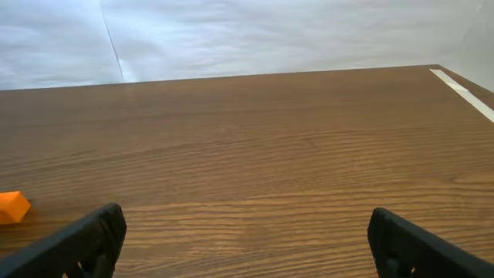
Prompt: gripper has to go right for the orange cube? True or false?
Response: false

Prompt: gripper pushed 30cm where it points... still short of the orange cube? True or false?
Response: false

